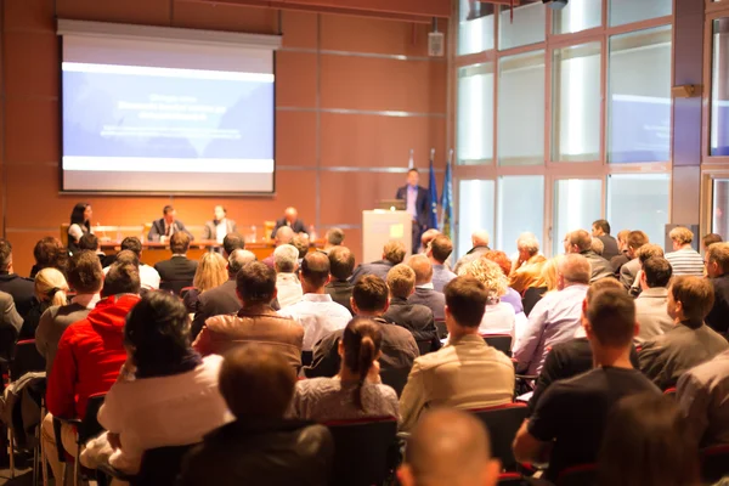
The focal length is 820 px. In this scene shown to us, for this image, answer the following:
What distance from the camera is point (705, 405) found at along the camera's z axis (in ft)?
9.32

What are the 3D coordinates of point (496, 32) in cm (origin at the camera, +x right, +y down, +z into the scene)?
(204, -327, 1272)

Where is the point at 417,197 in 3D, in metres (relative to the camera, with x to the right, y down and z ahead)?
(0.82, -0.71, 12.73)

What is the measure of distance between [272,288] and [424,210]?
8.97 metres

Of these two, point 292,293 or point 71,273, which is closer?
point 71,273

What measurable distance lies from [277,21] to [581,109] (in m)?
4.68

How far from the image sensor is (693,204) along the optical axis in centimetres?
977

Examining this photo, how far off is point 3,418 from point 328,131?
8955mm

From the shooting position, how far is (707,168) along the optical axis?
379 inches

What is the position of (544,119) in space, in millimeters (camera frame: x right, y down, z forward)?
(2659, -1818, 12102)

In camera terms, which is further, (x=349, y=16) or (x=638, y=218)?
(x=349, y=16)

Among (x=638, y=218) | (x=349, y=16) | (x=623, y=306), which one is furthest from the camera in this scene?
(x=349, y=16)

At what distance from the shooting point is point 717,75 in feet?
31.4

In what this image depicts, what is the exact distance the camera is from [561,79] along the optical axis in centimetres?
1195

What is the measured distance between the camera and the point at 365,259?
1141 cm

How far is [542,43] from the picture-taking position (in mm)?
12023

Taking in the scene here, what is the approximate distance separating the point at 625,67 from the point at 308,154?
4.79m

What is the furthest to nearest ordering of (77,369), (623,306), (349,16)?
(349,16)
(77,369)
(623,306)

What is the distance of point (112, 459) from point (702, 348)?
8.07 ft

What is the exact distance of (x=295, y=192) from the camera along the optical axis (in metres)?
12.6

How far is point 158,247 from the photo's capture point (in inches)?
409

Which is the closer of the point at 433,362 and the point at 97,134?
the point at 433,362

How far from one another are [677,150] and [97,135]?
297 inches
